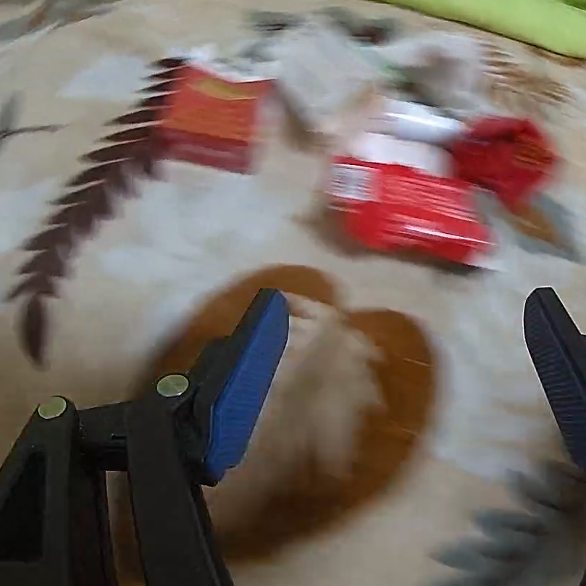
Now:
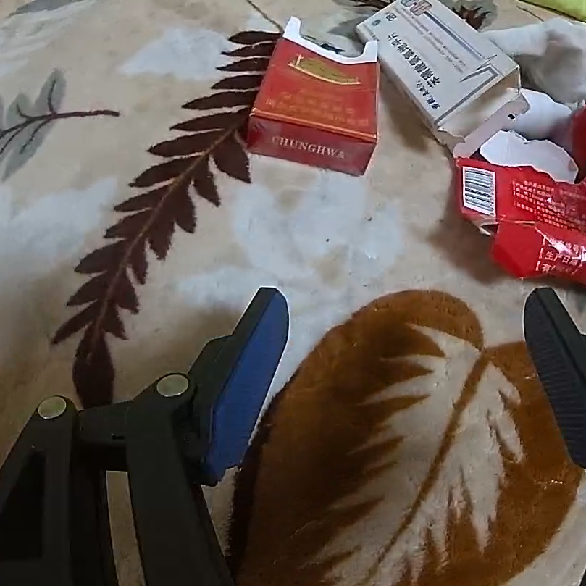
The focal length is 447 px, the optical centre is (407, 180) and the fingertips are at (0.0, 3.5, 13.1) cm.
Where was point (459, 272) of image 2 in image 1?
[328, 249]
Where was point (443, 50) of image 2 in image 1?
[335, 66]
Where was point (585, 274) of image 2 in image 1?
[444, 249]
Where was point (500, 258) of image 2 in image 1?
[365, 238]
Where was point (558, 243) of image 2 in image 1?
[421, 226]
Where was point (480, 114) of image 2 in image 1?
[355, 119]
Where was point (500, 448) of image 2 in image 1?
[356, 397]
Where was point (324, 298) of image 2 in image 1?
[212, 269]
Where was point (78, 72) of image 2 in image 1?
[27, 96]
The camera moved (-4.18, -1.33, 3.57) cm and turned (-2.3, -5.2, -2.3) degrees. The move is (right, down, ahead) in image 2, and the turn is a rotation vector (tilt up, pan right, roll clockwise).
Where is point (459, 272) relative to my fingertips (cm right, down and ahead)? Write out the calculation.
Match in image 1: (328, 249)
Lens distortion: small
With the camera's turn undone = (328, 249) rotated by (2.3, 5.2, 2.3) degrees = (367, 228)
Disparity in x = 367 - 459 = -92 px
Pixels from centre = 367 - 407 = -40 px
Depth = (focal length · move right - pixels from centre · move ahead) / disparity = (447 · (-4.18) - (-40) · 3.57) / (-92) = (-1868.46 - (-142.8)) / (-92) = -1725.66 / (-92) = 18.8 cm
Right of the camera = (x - centre x) · depth / focal length = (459 - 407) · 18.8 / 447 = 2.2 cm
Down from the camera = (y - centre y) · depth / focal length = (272 - 180) · 18.8 / 447 = 3.9 cm
From the fingertips = (right, down, depth) - fingertips = (2.2, 3.9, 18.8) - (0.0, 3.5, 13.1) = (2.2, 0.4, 5.7) cm
Between the fingers? no
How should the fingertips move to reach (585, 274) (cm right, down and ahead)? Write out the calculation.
Match in image 1: (444, 249)
Lens distortion: too large to triangulate
Estimated depth ≈ 18.0 cm
Right of the camera ≈ 7.7 cm
Down from the camera ≈ 4.1 cm
From the fingertips = (right, down, depth) - fingertips = (7.7, 4.1, 18.0) - (0.0, 3.5, 13.1) = (7.7, 0.6, 4.9) cm
Between the fingers? no
